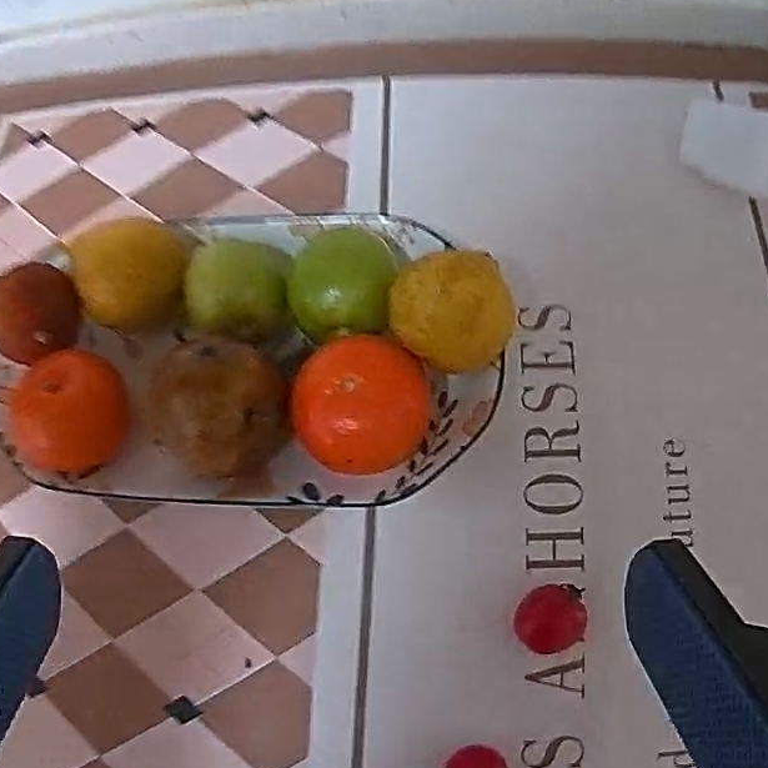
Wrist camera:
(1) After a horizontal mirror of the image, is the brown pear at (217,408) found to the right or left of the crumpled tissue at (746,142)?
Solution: right
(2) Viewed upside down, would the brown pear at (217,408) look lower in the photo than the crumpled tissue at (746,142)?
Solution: no
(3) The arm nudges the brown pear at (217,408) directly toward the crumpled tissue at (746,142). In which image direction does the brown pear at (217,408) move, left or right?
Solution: right
